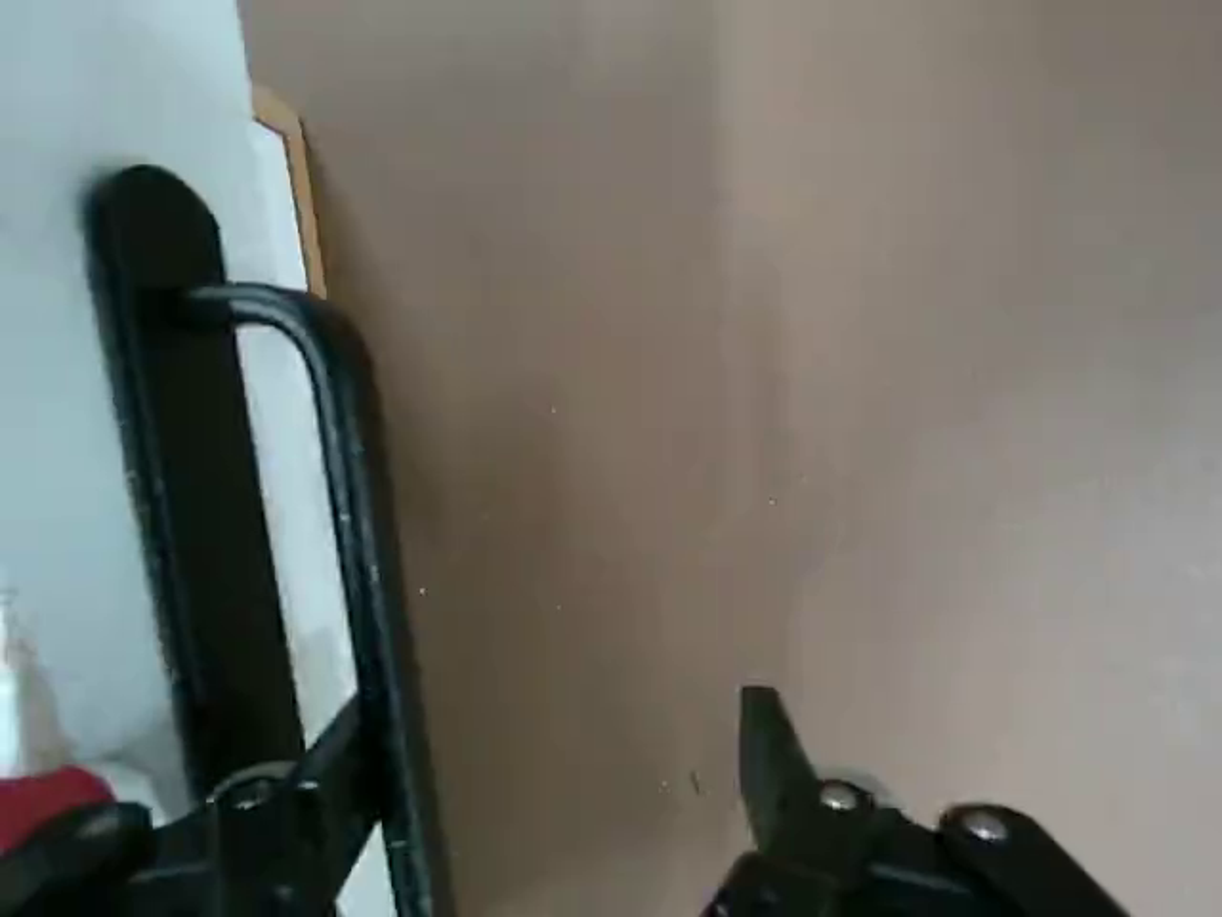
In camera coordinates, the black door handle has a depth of 11.8 centimeters.
